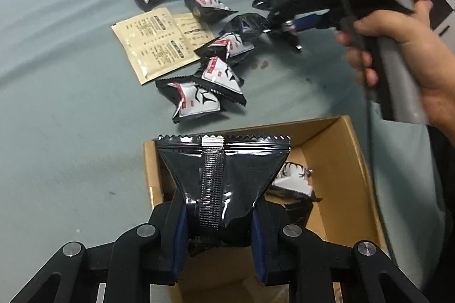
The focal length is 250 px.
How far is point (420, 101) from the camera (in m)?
0.146
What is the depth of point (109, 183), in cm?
20.6
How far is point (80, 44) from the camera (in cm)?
25.8
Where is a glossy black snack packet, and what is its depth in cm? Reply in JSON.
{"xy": [223, 166], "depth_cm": 10.8}
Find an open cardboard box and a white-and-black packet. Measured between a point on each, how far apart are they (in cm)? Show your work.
Open cardboard box: pixel (340, 142), depth ~ 21.0 cm
White-and-black packet: pixel (293, 178), depth ~ 21.8 cm
Offset in the image plane ~ 5.4 cm
Depth offset = 21.8 - 21.0 = 0.8 cm
Distance = sqrt(offset in the image plane**2 + depth offset**2) = sqrt(5.4**2 + 0.8**2) = 5.5 cm
